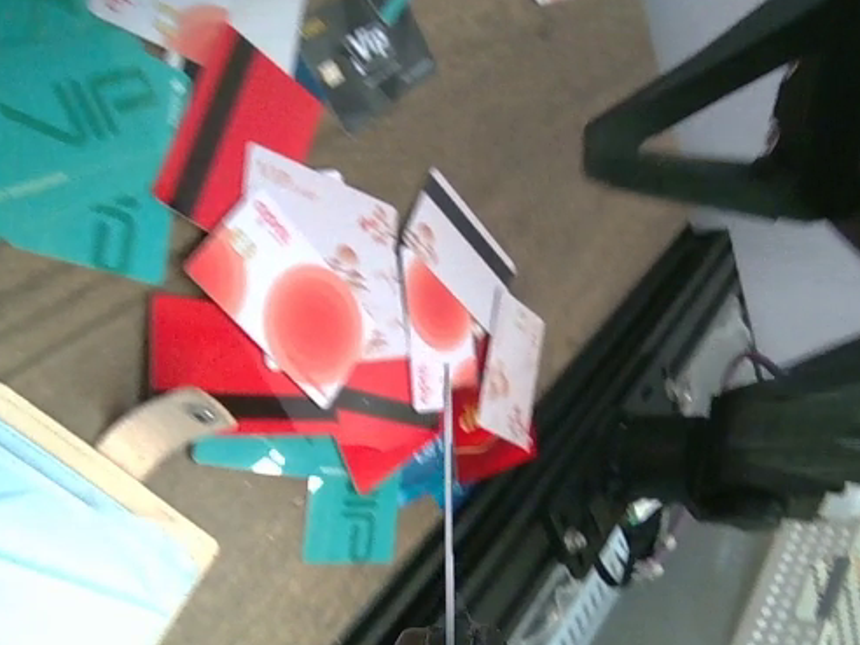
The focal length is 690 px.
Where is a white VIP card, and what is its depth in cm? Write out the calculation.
Location: (506, 401)
Edge pixels: (503, 437), (519, 303)
Apparent size = sqrt((519 - 503)**2 + (437 - 303)**2) = 135 px
Real size ~ 8.5 cm
Distance = focal length * real size / apparent size = 690 * 8.5 / 135 = 43.4 cm
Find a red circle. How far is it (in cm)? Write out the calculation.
Location: (312, 313)
Edge pixels: (313, 266), (313, 383)
Apparent size = 383 - 266 = 117 px
Real size ~ 5.3 cm
Distance = focal length * real size / apparent size = 690 * 5.3 / 117 = 31.3 cm
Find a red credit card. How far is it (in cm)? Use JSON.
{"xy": [200, 350], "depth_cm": 27.2}
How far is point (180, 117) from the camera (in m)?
0.268
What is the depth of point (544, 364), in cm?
45.6
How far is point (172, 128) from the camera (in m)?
0.266
